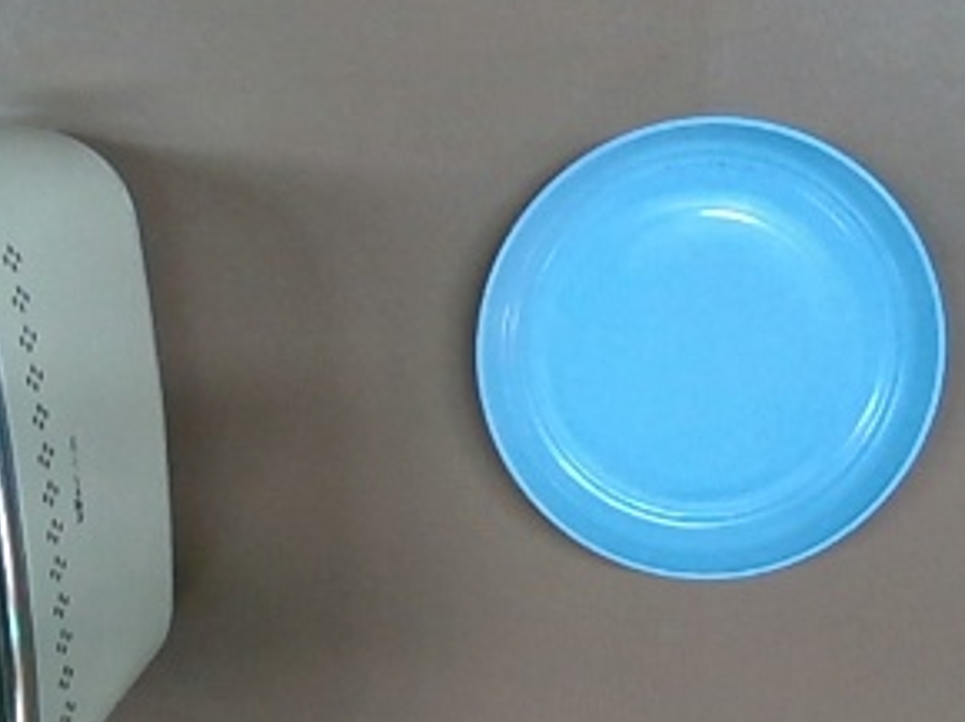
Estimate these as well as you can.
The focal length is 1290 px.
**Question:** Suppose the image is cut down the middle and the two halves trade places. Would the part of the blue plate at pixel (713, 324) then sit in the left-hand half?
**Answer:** yes

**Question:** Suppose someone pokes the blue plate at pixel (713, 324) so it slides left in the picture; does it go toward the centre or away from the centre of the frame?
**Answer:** toward the centre

